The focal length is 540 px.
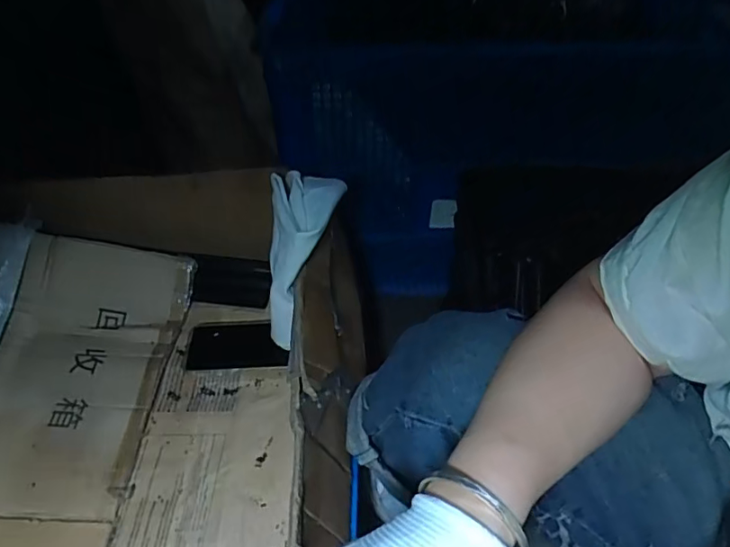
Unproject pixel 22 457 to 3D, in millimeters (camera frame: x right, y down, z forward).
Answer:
(-375, 201, 594)

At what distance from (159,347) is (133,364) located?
1.42 inches

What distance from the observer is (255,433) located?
62.6 centimetres

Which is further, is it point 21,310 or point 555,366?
point 21,310

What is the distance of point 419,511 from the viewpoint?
0.27 m

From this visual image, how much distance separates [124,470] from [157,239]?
0.32 meters

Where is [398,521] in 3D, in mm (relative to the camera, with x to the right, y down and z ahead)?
(17, 124, 273)

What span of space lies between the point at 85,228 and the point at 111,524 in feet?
1.28

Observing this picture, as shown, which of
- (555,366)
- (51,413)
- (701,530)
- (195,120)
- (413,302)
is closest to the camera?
(555,366)

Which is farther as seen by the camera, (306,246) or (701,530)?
(306,246)

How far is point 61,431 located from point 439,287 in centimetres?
65.9

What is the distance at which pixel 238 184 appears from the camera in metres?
0.68

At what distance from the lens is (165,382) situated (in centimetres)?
68.4

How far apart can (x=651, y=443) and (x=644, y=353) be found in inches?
3.88

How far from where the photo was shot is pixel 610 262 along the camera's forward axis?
13.89 inches

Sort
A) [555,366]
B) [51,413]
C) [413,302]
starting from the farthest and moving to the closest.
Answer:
[413,302], [51,413], [555,366]

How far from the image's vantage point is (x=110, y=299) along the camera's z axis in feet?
2.32

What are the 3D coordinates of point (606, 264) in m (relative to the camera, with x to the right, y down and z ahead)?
(0.158, -0.006, 0.356)

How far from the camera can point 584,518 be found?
0.40 metres

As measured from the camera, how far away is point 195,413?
2.104 feet

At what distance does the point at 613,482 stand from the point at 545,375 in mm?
128

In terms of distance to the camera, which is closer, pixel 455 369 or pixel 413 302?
pixel 455 369

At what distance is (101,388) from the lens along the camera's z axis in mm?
645
